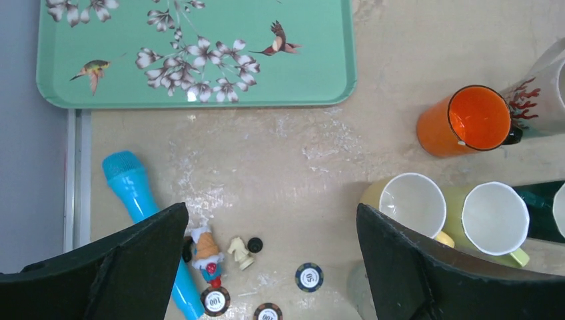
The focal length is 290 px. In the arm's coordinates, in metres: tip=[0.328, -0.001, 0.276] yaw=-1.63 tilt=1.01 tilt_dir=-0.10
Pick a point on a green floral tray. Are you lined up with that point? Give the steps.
Green floral tray: pixel (146, 53)
Where the gripper would land, going straight down: (266, 211)
Gap right in the image ≈ -0.180 m
Gap up in the image ≈ 0.224 m
Image right, in the arm's axes = (cos(yaw), sin(yaw)) = (cos(-1.63), sin(-1.63)) = (-0.059, -0.998)
Image up, in the arm's axes = (-sin(yaw), cos(yaw)) = (0.998, -0.059)
Move = gap right × image right + gap up × image up = -0.180 × (-0.059, -0.998) + 0.224 × (0.998, -0.059) = (0.234, 0.166) m
Goal = tip + move = (0.328, -0.001) + (0.234, 0.166) = (0.562, 0.165) m
Distance to move = √(0.234² + 0.166²) = 0.287 m
Lined up (within 0.02 m)? 0.287 ≥ 0.02, so no
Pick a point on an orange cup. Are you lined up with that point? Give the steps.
Orange cup: pixel (464, 126)
Where the gripper would land, going straight down: (266, 211)
Gap right in the image ≈ 0.304 m
Gap up in the image ≈ 0.131 m
Image right, in the arm's axes = (cos(yaw), sin(yaw)) = (cos(-1.63), sin(-1.63)) = (-0.059, -0.998)
Image up, in the arm's axes = (-sin(yaw), cos(yaw)) = (0.998, -0.059)
Move = gap right × image right + gap up × image up = 0.304 × (-0.059, -0.998) + 0.131 × (0.998, -0.059) = (0.113, -0.311) m
Goal = tip + move = (0.328, -0.001) + (0.113, -0.311) = (0.441, -0.312) m
Distance to move = √(0.113² + (-0.311)²) = 0.331 m
Lined up (within 0.02 m)? 0.331 ≥ 0.02, so no
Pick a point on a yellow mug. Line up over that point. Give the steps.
Yellow mug: pixel (487, 223)
Where the gripper would land, going straight down: (266, 211)
Gap right in the image ≈ 0.263 m
Gap up in the image ≈ -0.013 m
Image right, in the arm's axes = (cos(yaw), sin(yaw)) = (cos(-1.63), sin(-1.63)) = (-0.059, -0.998)
Image up, in the arm's axes = (-sin(yaw), cos(yaw)) = (0.998, -0.059)
Move = gap right × image right + gap up × image up = 0.263 × (-0.059, -0.998) + (-0.013) × (0.998, -0.059) = (-0.028, -0.262) m
Goal = tip + move = (0.328, -0.001) + (-0.028, -0.262) = (0.300, -0.263) m
Distance to move = √((-0.028)² + (-0.262)²) = 0.263 m
Lined up before the move (within 0.02 m)? 0.263 ≥ 0.02, so no
